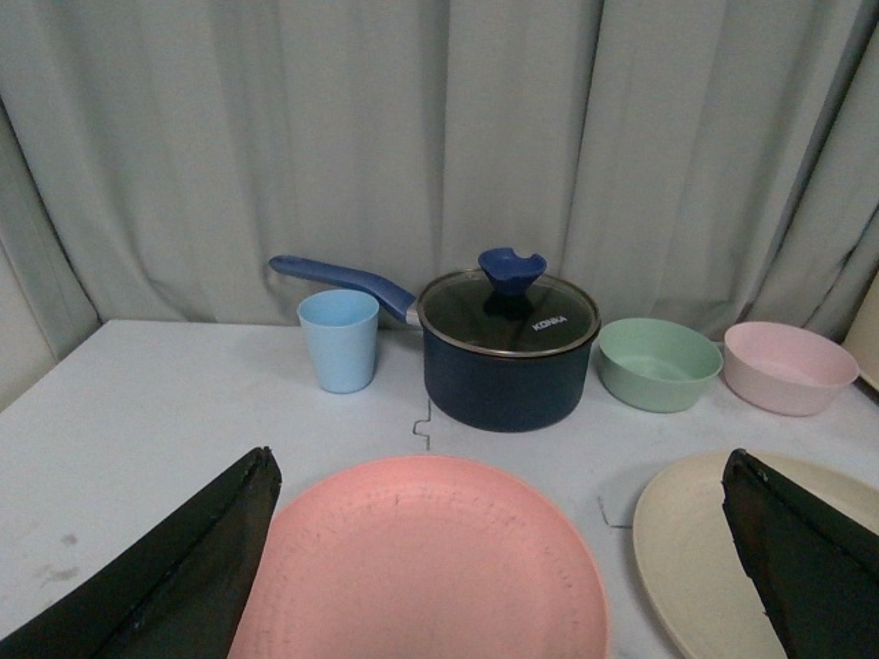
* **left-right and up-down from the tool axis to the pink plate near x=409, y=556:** Left by 2.9 centimetres and down by 25.4 centimetres.
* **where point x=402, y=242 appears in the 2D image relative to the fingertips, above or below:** Above.
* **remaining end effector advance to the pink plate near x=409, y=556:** 17.7 centimetres.
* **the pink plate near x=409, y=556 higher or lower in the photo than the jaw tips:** Lower.
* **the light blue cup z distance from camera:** 53.2 centimetres.
